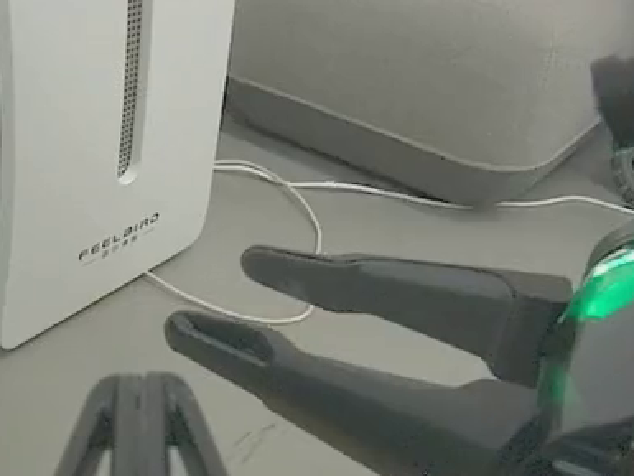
Query: How much distance lies between pixel (537, 298) and pixel (519, 208), point to point?
A: 409 mm
B: 2157 mm
C: 1239 mm
D: 711 mm
Result: C
Query: Guess how far pixel (456, 219) is from the lens.
A: 696 mm
B: 1352 mm
C: 358 mm
Result: B
Query: Could you check which is nearer to the camera, pixel (216, 12) or pixel (519, 208)?
A: pixel (216, 12)
B: pixel (519, 208)
Result: A
Query: In terms of distance to the camera, which is greater: pixel (537, 298) or pixel (144, 238)?
A: pixel (537, 298)
B: pixel (144, 238)
Result: B
Query: At what distance from the camera does pixel (351, 38) appear?
A: 2739 mm
B: 1303 mm
Result: B
Query: What's the distance to pixel (111, 107) from the camera position?
A: 562 mm
B: 849 mm
Result: B
